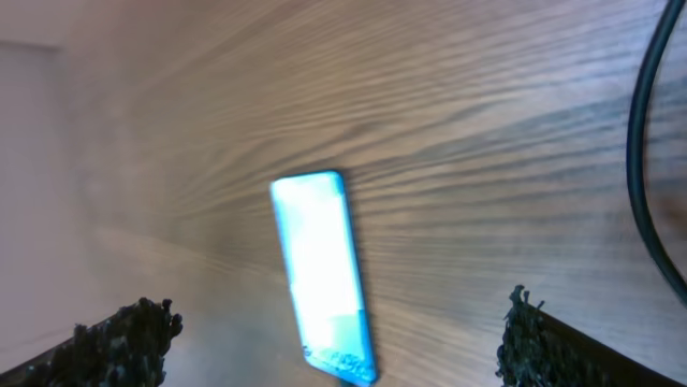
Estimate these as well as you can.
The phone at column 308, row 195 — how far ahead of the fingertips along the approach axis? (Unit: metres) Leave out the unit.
0.159
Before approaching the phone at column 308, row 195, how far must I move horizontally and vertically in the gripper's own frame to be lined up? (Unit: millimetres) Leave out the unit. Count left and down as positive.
(+24, +37)
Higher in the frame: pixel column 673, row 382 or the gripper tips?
the gripper tips
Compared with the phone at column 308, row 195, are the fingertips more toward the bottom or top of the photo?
bottom
